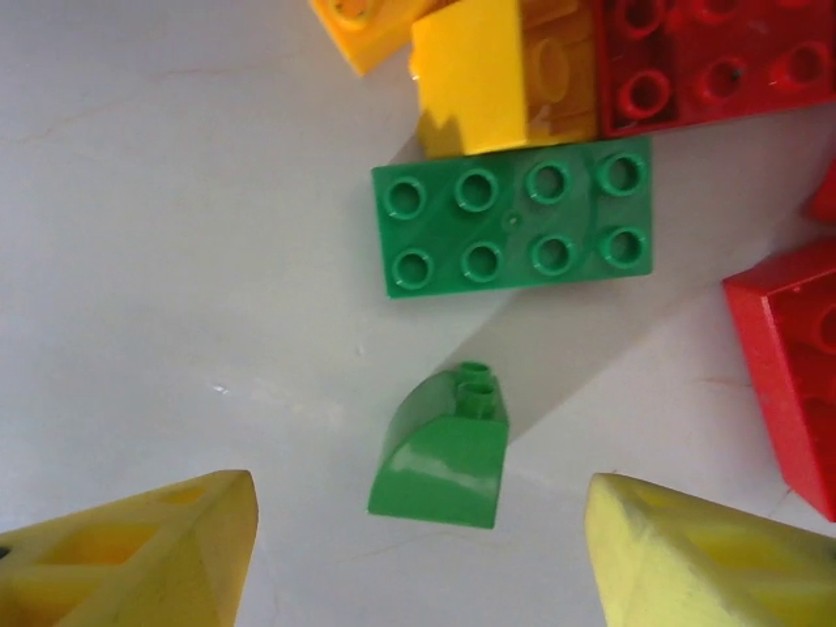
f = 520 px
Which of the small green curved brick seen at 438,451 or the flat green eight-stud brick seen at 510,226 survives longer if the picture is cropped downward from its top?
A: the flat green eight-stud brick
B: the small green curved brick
B
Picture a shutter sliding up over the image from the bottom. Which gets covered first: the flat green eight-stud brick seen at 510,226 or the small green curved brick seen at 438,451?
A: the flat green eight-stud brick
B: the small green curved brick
B
